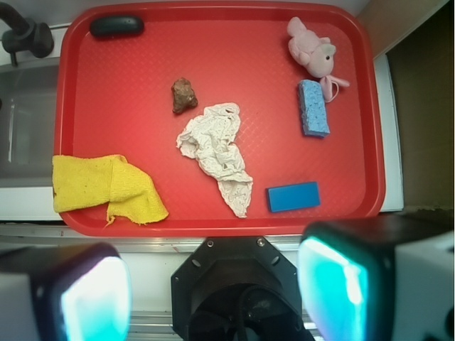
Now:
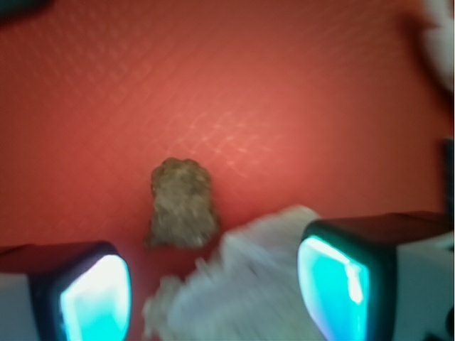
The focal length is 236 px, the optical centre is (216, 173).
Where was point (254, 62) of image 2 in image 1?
[220, 58]
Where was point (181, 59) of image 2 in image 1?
[193, 57]
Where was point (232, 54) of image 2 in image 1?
[212, 55]
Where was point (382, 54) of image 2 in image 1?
[271, 54]
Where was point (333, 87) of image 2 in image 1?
[249, 67]
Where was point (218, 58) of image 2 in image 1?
[207, 57]
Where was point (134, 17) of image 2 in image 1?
[176, 41]
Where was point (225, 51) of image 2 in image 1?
[209, 54]
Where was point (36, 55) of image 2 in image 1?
[137, 52]
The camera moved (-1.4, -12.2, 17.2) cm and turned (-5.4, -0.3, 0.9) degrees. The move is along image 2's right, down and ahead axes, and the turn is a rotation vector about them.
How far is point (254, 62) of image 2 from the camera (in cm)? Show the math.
In image 1: (220, 58)
Lens distortion: small
Corrected for the turn = (220, 58) rotated by (5.4, 0.3, -0.9) degrees = (219, 29)
Parallax in x = 219 − 254 = -35 px
Pixels from centre = 219 − 216 = 3 px
Depth = (focal length × move right − pixels from centre × move ahead) / parallax = (236 × (-1.4) − 3 × 17.2) / (-35) = (-330.4 − 51.6) / (-35) = -382 / (-35) = 10.9 cm
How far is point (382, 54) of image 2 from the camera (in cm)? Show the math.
In image 1: (271, 54)
Lens distortion: too large to triangulate
Estimated depth ≈ 11.0 cm
